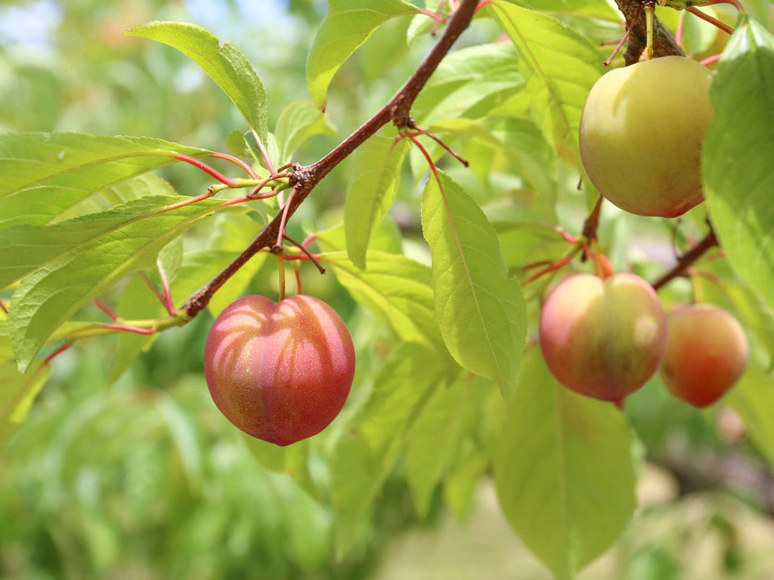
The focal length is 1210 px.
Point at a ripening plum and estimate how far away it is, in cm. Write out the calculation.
Pixel: (648, 135)
Endpoints: (639, 214), (658, 58)
Span in the image = sqrt((658 - 639)^2 + (214 - 58)^2) = 157 px
Physical span: about 4.0 cm
Distance = focal length * physical span / span in the image = 1210 * 4.0 / 157 = 30.8 cm
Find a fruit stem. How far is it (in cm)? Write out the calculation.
Pixel: (436, 140)
Endpoints: (409, 124), (470, 164)
Span in the image = sqrt((470 - 409)^2 + (164 - 124)^2) = 73 px
Physical span: about 2.1 cm
Distance = focal length * physical span / span in the image = 1210 * 2.1 / 73 = 34.8 cm
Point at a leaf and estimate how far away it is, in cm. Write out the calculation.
Pixel: (473, 286)
Endpoints: (439, 174), (507, 393)
Span in the image = sqrt((507 - 439)^2 + (393 - 174)^2) = 229 px
Physical span: about 6.6 cm
Distance = focal length * physical span / span in the image = 1210 * 6.6 / 229 = 34.9 cm
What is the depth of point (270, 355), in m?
0.334
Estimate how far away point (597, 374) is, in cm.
37.0
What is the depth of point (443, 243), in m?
0.354
